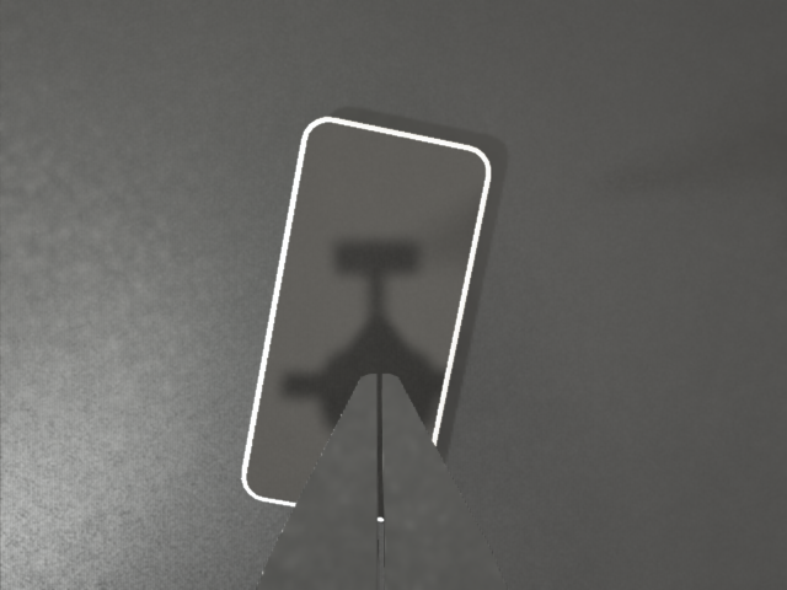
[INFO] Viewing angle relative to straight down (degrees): 4 deg
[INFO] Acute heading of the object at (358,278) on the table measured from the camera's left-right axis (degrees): 79 deg
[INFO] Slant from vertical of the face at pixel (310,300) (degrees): 90 deg
